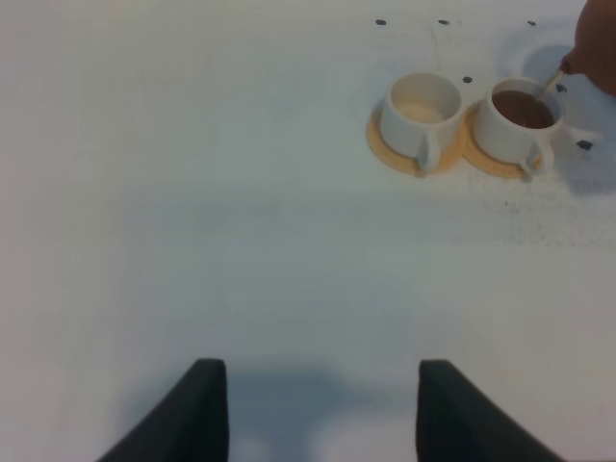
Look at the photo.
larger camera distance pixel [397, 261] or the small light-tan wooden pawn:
not visible
pixel [570, 407] camera depth:
0.325 meters
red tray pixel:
no red tray visible
Distance (pixel [47, 329], pixel [171, 440]):
0.269 meters
the tea-filled teacup depth (from camera):
0.411 meters
dist pixel [509, 159] to the empty teacup at [422, 108]:
0.073 meters
